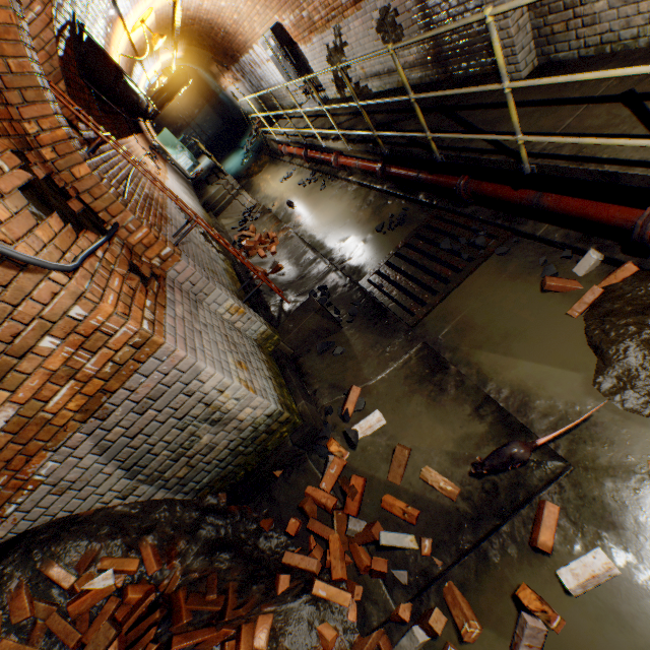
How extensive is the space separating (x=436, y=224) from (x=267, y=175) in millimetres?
9005

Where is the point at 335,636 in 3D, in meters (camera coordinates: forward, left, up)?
(2.38, -0.08, -2.28)

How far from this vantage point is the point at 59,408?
2.19 metres

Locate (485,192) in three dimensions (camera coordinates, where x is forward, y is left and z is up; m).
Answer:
(3.82, -1.89, 1.56)

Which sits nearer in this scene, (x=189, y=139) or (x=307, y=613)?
(x=307, y=613)

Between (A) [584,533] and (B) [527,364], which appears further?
(B) [527,364]

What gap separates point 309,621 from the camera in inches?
94.1

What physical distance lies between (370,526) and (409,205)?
185 inches

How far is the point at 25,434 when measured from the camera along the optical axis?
2180mm

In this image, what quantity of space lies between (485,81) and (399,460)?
477 centimetres

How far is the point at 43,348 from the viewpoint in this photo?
195 centimetres

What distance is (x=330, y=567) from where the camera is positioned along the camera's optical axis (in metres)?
2.70

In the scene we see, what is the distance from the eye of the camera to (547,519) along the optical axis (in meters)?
2.26

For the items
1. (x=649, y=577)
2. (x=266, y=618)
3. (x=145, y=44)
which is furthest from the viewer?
(x=145, y=44)

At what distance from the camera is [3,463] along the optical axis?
222 cm

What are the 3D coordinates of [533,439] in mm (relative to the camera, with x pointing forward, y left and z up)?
(2518, -1617, -885)

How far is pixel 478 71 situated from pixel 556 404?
4427mm

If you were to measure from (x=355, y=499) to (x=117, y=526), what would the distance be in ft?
6.49

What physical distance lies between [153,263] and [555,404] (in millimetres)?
3824

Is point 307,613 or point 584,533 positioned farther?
point 307,613

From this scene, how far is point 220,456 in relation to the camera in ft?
9.92

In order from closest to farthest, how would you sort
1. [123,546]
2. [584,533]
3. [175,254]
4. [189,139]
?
[584,533] → [123,546] → [175,254] → [189,139]

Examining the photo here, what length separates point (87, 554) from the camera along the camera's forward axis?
2508 mm
